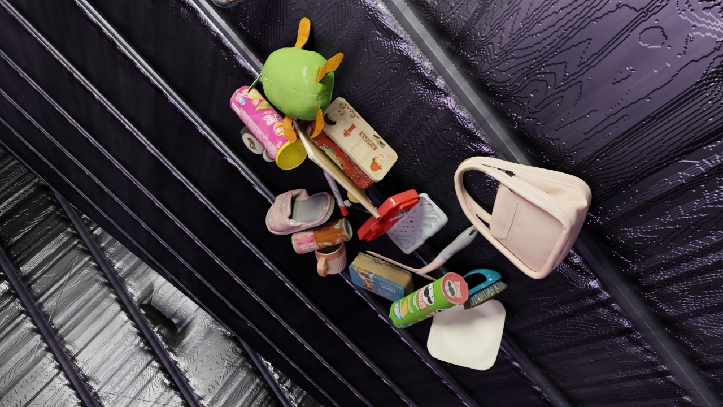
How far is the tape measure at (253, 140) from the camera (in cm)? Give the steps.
Edges: (240, 130), (261, 154)
True size parallel to the image plane ≈ 7.6 cm
Apparent size = √((261 − 240)² + (154 − 130)²) = 32 px
Focal length ≈ 520 px
Distance from the camera = focal length × true size ÷ apparent size = 520 × 7.6 ÷ 32 = 123.5 cm
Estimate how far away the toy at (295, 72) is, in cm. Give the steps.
Edges: (343, 55), (282, 124)
True size parallel to the image plane ≈ 16.5 cm
Apparent size = √((343 − 282)² + (124 − 55)²) = 92 px
Distance from the camera = focal length × true size ÷ apparent size = 520 × 16.5 ÷ 92 = 93.3 cm
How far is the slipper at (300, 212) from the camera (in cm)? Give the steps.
Edges: (265, 219), (334, 199)
True size parallel to the image plane ≈ 18.2 cm
Apparent size = √((334 − 265)² + (219 − 199)²) = 72 px
Distance from the camera = focal length × true size ÷ apparent size = 520 × 18.2 ÷ 72 = 131.4 cm
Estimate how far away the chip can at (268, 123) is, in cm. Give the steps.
Edges: (237, 89), (298, 166)
True size parallel to the image plane ≈ 20.3 cm
Apparent size = √((298 − 237)² + (166 − 89)²) = 98 px
Distance from the camera = focal length × true size ÷ apparent size = 520 × 20.3 ÷ 98 = 107.7 cm
